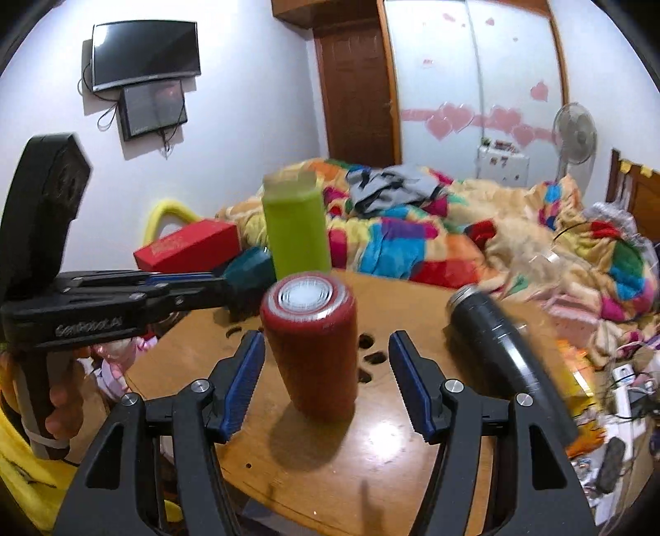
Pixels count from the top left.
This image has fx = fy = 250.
> Depth reading at the black flask seen at (503,341)? Round it. Reply in plain English.
It's roughly 18 cm from the lens.
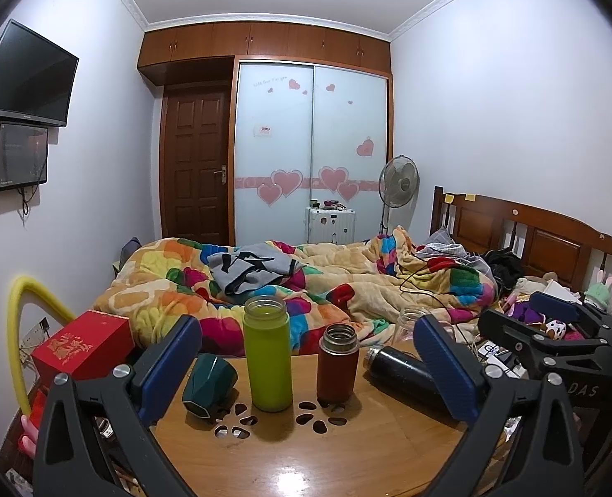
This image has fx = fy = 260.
> Depth reading at the brown-red flask seen at (338,364)? Round it. Reply in plain English.
It's roughly 34 cm from the lens.
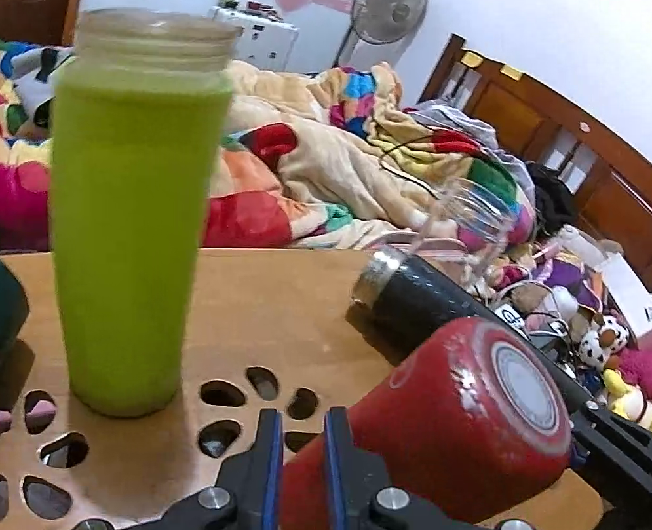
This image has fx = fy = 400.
> Depth reading at the tall green bottle seen at (135,211)? Round it. Reply in plain English.
It's roughly 12 cm from the lens.
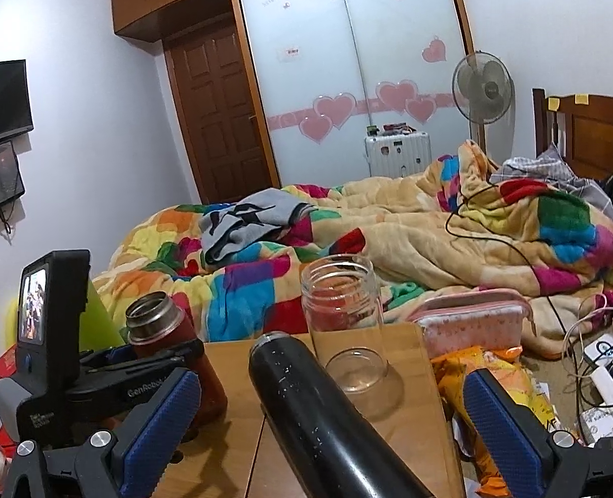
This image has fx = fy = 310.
> Depth reading at the spot at pixel (316,155)? Round it. Reply in plain English.
It's roughly 218 cm from the lens.
